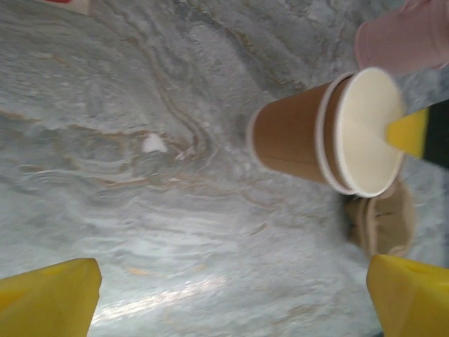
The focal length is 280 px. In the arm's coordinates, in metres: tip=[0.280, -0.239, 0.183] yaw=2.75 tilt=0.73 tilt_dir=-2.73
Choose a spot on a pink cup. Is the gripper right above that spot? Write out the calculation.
Pink cup: pixel (405, 41)
Going straight down, the gripper lands at: (128, 218)
Offset right in the image ≈ 0.319 m
Offset up in the image ≈ 0.211 m
Image right, in the arm's axes = (cos(yaw), sin(yaw)) = (cos(2.75), sin(2.75)) = (-0.924, 0.382)
Image up, in the arm's axes = (-sin(yaw), cos(yaw)) = (-0.382, -0.924)
Move = offset right * image right + offset up * image up = 0.319 * (-0.924, 0.382) + 0.211 * (-0.382, -0.924) = (-0.375, -0.073) m
New position = tip + move = (0.280, -0.239) + (-0.375, -0.073) = (-0.095, -0.312) m
Distance to move = sqrt((-0.375)^2 + (-0.073)^2) = 0.382 m
Lined up (within 0.02 m)? 0.382 >= 0.02, so no
